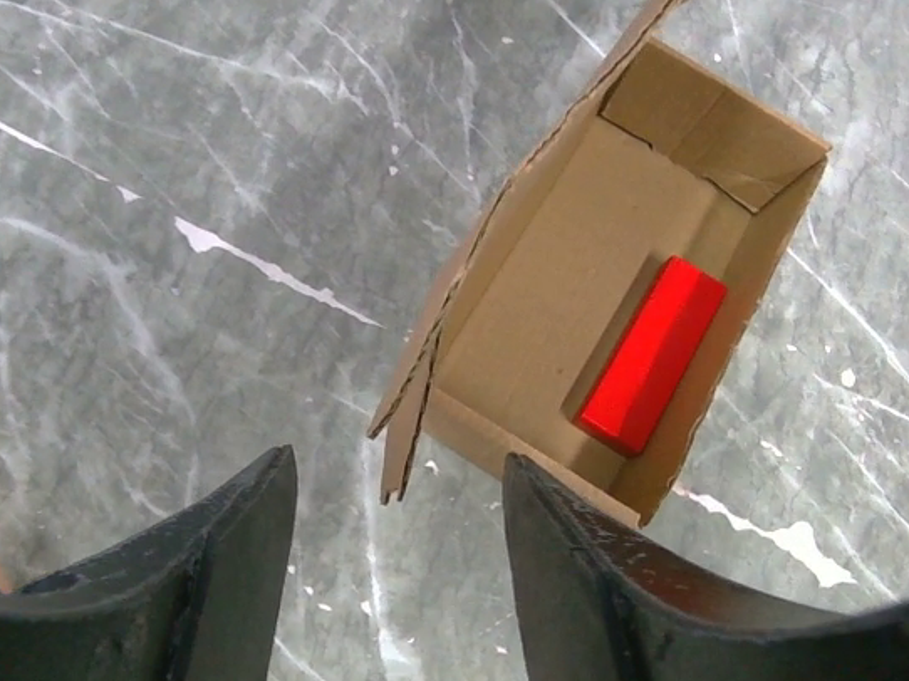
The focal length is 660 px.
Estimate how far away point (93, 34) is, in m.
0.303
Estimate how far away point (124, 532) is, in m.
0.254
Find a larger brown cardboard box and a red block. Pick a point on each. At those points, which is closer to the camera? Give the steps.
Larger brown cardboard box: at (666, 163), depth ≈ 31.1 cm
Red block: at (626, 406), depth ≈ 26.6 cm
Comparison: 26.6 < 31.1
Closer to the camera: red block
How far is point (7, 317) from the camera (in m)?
0.269
